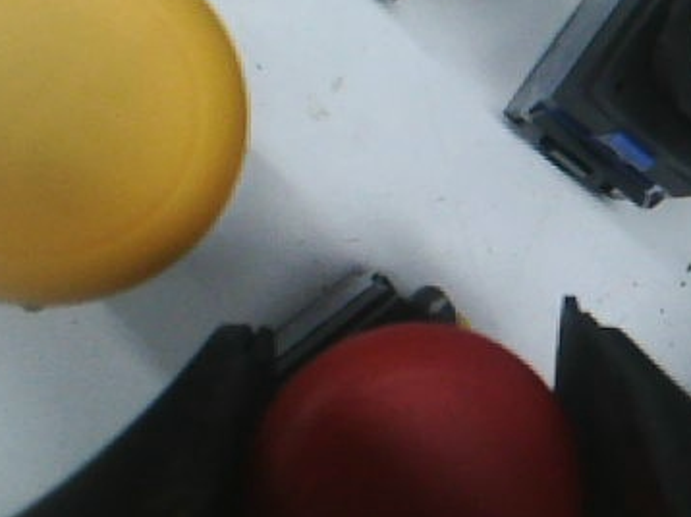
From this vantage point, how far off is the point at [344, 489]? around 9.8 cm
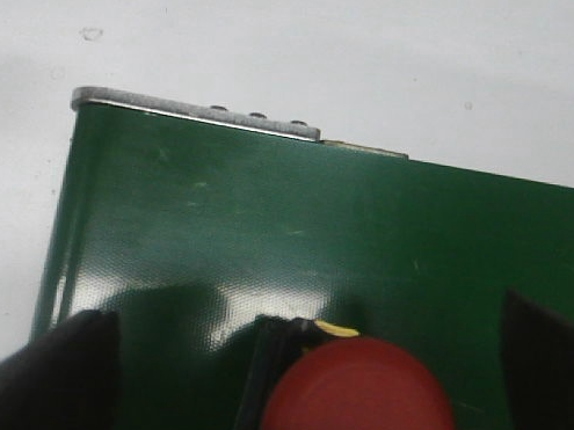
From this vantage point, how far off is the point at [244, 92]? around 26.5 cm
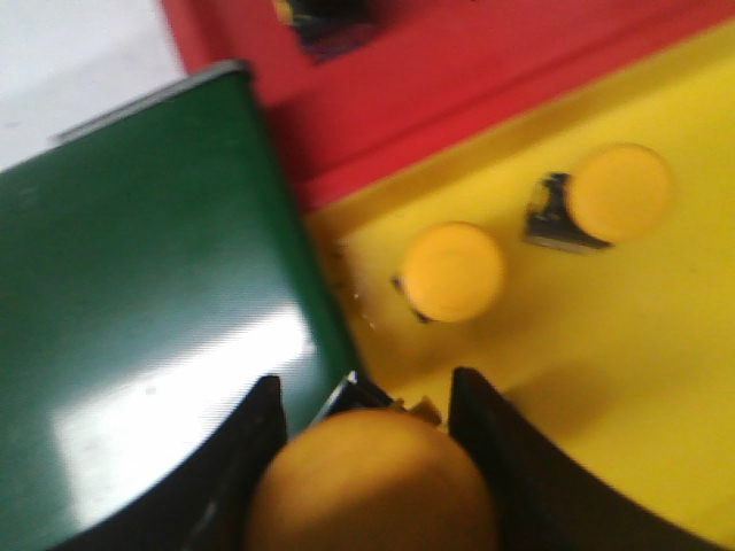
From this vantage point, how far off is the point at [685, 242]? around 28.2 cm
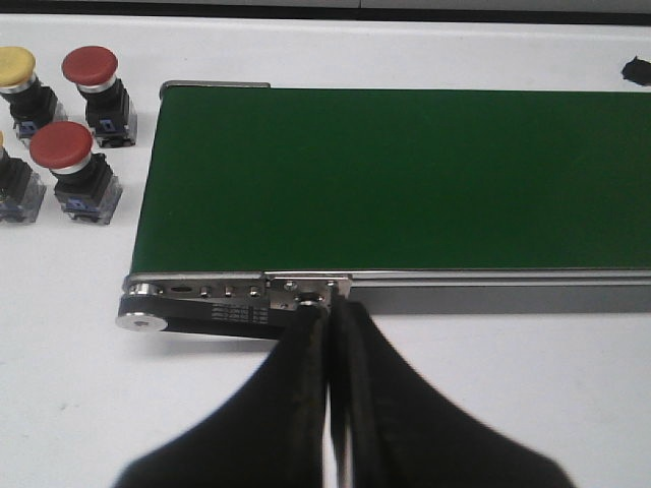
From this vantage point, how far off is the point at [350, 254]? around 30.1 cm
